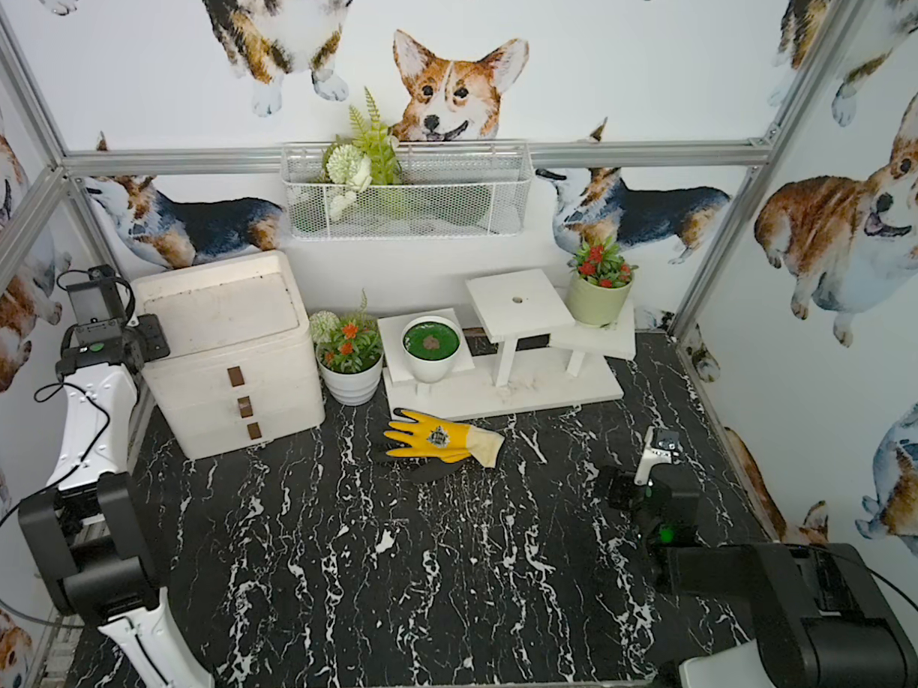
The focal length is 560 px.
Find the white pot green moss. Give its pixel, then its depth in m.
(432, 343), 0.911 m
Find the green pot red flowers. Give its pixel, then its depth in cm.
(600, 279), 97.3 cm
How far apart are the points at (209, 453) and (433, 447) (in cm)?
41.6
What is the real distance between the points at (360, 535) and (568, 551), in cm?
34.6
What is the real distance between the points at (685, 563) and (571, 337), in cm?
46.4
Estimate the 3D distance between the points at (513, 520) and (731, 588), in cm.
40.8
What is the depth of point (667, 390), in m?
1.151
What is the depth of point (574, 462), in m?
1.039
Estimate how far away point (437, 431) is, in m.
1.045
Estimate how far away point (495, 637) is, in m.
0.840
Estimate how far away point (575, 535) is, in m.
0.944
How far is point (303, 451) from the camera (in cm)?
105.1
